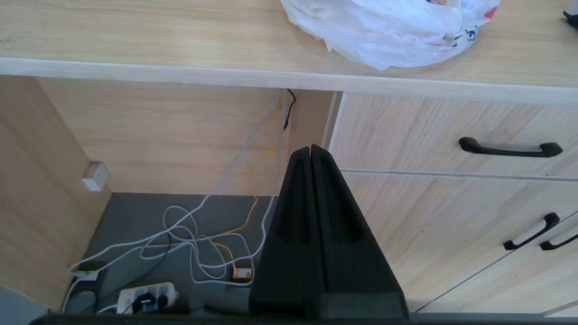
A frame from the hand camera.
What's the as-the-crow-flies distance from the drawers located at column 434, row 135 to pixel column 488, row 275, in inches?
23.8
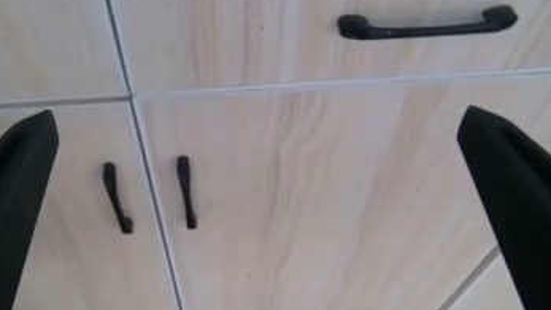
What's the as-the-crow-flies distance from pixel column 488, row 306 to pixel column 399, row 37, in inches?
30.9
